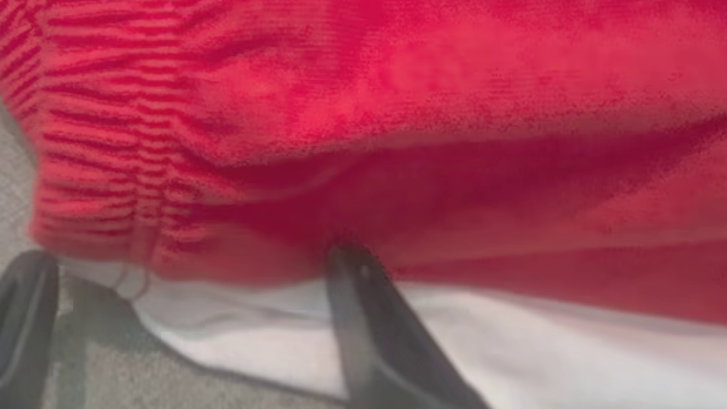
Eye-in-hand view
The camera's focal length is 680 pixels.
lens-to-spot at pixel (x=529, y=276) distance:
0.118 m.
the spot at pixel (x=525, y=178) depth estimate:
0.106 m.
the spot at pixel (x=499, y=317) camera distance:
0.114 m.
